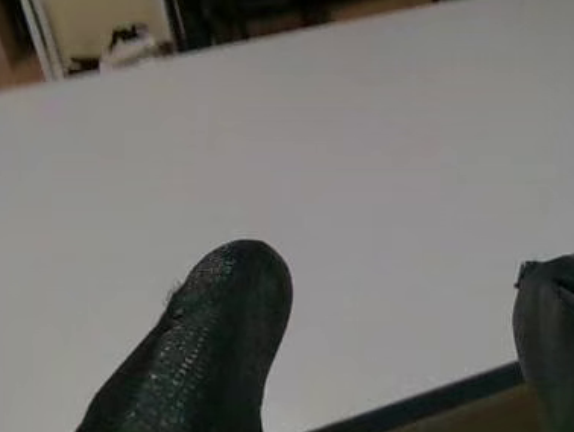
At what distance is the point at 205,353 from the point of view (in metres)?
0.070

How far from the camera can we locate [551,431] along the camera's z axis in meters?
0.079

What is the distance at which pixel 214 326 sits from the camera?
7.5 cm

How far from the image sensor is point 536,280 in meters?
0.089

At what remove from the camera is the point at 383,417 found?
0.244 metres

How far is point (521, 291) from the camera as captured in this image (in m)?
0.098

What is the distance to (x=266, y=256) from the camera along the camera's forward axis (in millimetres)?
94

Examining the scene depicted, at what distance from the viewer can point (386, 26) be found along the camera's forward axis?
2.805 ft
